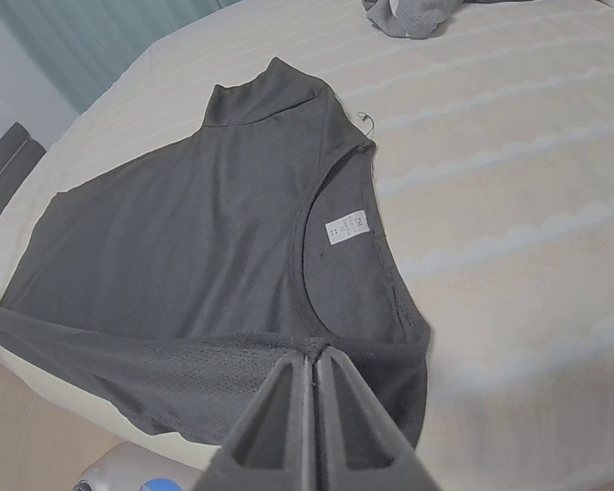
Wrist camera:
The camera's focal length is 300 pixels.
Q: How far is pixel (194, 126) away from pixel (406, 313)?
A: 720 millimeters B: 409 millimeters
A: B
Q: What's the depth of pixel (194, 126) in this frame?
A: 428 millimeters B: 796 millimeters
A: A
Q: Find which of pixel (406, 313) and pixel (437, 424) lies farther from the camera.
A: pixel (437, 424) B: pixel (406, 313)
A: B
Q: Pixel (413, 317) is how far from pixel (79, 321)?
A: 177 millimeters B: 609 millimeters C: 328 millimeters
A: C
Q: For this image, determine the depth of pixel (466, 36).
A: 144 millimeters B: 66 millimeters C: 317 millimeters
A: C
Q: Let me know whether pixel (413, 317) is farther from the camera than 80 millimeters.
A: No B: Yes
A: B
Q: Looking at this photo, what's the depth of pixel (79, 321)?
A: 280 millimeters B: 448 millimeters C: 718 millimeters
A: A
